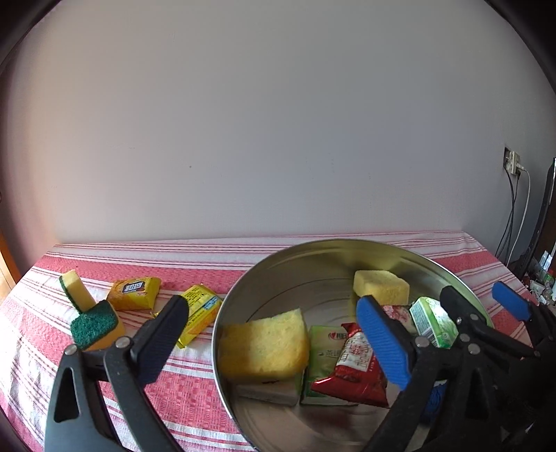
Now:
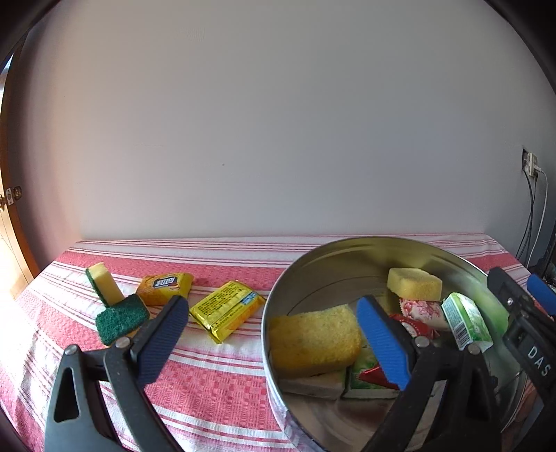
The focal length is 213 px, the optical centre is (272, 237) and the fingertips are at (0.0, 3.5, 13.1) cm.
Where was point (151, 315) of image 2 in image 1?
[121, 320]
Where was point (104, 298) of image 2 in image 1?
[77, 305]
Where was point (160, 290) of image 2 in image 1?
[129, 296]
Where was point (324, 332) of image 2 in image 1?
[266, 340]
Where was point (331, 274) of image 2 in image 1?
[293, 278]
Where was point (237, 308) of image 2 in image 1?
[199, 314]
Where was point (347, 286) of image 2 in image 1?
[311, 289]
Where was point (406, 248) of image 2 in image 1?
[374, 250]
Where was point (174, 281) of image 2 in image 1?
[142, 286]
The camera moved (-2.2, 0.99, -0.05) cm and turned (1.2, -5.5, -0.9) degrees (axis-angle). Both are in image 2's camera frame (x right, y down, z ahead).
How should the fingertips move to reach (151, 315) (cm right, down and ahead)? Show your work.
Same point in image 1: (121, 320)
Lens distortion: too large to triangulate
Estimated depth ≈ 21.6 cm
Right of the camera ≈ -14.6 cm
Down from the camera ≈ 9.5 cm
Offset = (right, down, depth) − fingertips = (-14.6, 9.5, 21.6) − (0.0, 3.5, 13.1) = (-14.6, 6.0, 8.5) cm
If I closed now, would that point be between the fingertips? no
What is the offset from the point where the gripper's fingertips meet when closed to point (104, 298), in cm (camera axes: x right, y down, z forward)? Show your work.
Same point in image 1: (77, 305)
Lens distortion: too large to triangulate
Estimated depth ≈ 18.1 cm
Right of the camera ≈ -19.2 cm
Down from the camera ≈ 7.1 cm
Offset = (right, down, depth) − fingertips = (-19.2, 7.1, 18.1) − (0.0, 3.5, 13.1) = (-19.2, 3.6, 5.0) cm
If I closed now, would that point be between the fingertips? no
